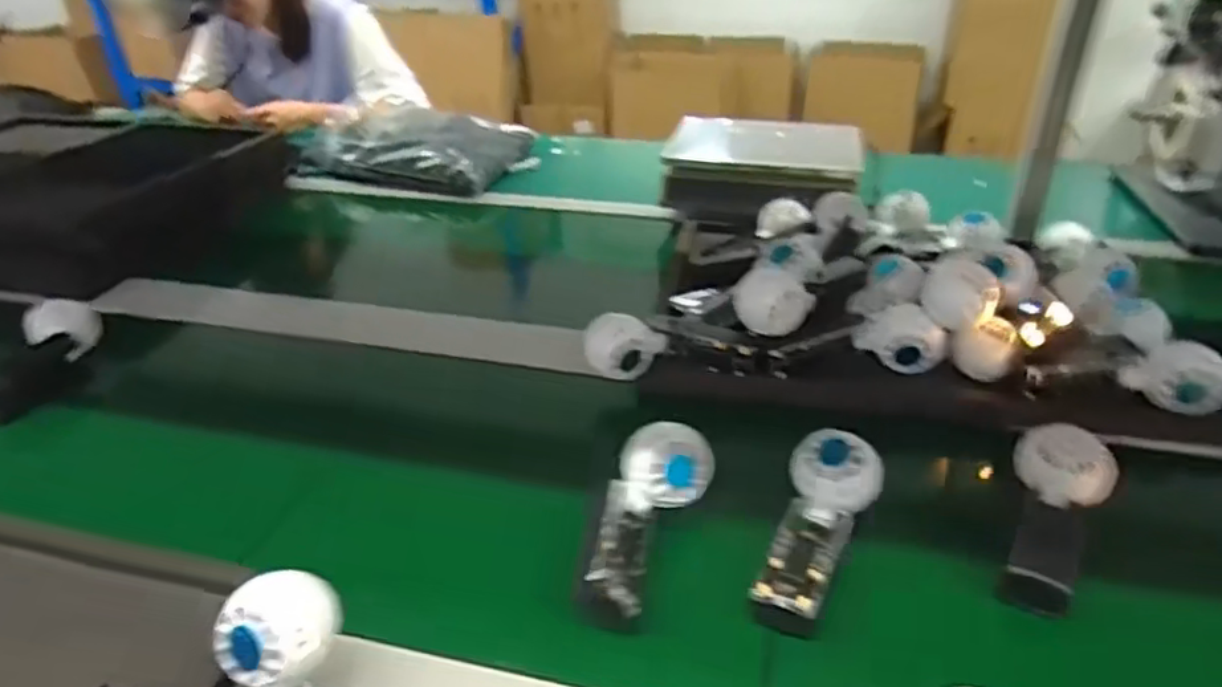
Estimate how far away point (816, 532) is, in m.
0.545
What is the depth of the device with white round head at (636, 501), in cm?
56.2
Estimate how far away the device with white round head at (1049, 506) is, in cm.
58.1
